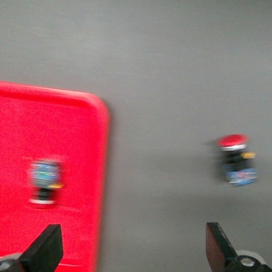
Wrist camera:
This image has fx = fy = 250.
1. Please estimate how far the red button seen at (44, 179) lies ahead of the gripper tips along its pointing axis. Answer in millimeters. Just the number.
220
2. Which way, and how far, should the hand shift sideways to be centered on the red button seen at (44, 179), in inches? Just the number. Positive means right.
-6.1
